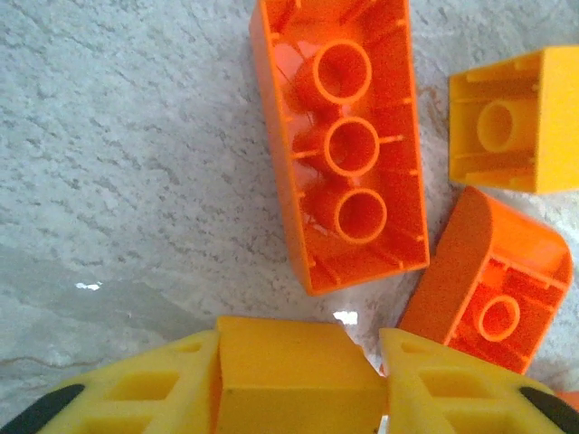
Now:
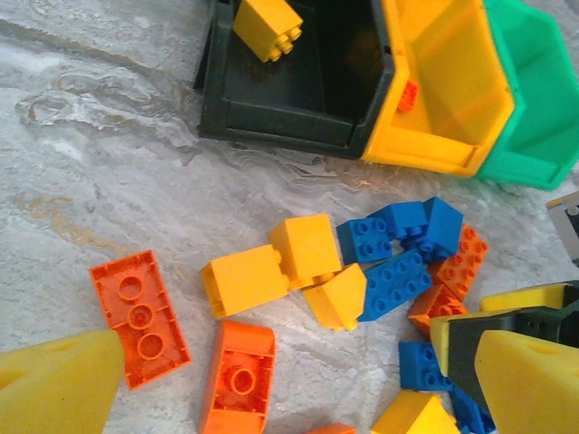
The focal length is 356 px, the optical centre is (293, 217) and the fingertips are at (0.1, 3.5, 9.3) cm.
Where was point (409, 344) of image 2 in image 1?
out of view
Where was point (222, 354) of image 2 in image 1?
[483, 264]
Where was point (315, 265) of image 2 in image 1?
out of view
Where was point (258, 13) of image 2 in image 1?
out of view
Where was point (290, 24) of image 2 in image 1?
out of view
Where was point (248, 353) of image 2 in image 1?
[524, 273]
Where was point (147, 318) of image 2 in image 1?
[360, 154]
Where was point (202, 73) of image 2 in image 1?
out of view
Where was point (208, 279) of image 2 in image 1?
[482, 99]
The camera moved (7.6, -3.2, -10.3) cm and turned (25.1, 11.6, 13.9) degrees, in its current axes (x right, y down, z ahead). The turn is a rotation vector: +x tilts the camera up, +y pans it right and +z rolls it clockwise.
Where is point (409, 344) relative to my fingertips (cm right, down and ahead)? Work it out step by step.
In image 1: out of view, so can't triangulate
Estimated depth: about 25.5 cm
Right of the camera = (x - centre x) * depth / focal length = (409 - 293) * 25.5 / 356 = 8.3 cm
Down from the camera = (y - centre y) * depth / focal length = (344 - 217) * 25.5 / 356 = 9.1 cm
Offset = (right, down, depth) - fingertips = (8.3, 9.1, 25.5) - (0.1, 3.5, 9.3) = (8.2, 5.6, 16.2) cm
Would the fingertips close on that exact spot? no
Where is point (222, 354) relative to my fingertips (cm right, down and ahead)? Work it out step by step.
In image 1: (483, 264)
Lens distortion: small
Corrected for the turn = (483, 264) rotated by (-25.1, -11.6, -13.9) degrees = (442, 385)
Parallax in x = 442 - 222 = 220 px
Pixels from centre = 442 - 293 = 149 px
Depth = (focal length * move right - pixels from centre * move ahead) / parallax = (356 * 7.6 - 149 * (-10.3)) / 220 = (2705.6 - (-1534.7)) / 220 = 4240.3 / 220 = 19.3 cm
Right of the camera = (x - centre x) * depth / focal length = (222 - 293) * 19.3 / 356 = -3.8 cm
Down from the camera = (y - centre y) * depth / focal length = (354 - 217) * 19.3 / 356 = 7.4 cm
Offset = (right, down, depth) - fingertips = (-3.8, 7.4, 19.3) - (0.1, 3.5, 9.3) = (-3.9, 3.9, 10.0) cm
Would the fingertips close on that exact spot? no
